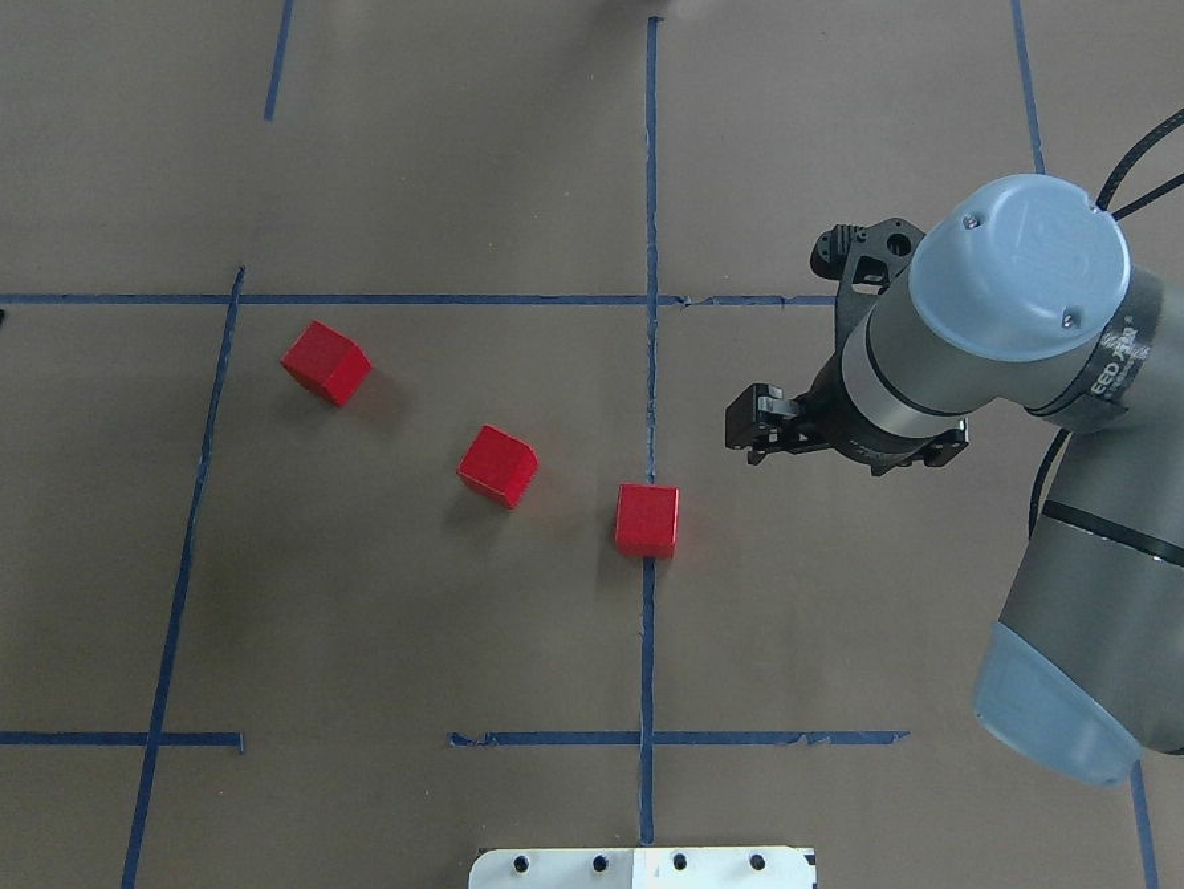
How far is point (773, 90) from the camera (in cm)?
98.6
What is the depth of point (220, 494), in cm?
82.3
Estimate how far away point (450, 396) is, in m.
0.86
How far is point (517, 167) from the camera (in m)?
0.95
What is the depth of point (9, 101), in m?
0.97
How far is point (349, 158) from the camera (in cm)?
94.9
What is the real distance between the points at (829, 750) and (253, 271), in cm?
69.1
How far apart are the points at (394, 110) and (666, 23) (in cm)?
30.9
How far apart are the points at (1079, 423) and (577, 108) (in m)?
0.71
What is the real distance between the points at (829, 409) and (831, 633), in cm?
32.2
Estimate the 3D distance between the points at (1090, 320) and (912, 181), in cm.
61.8
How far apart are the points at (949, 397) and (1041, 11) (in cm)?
78.1
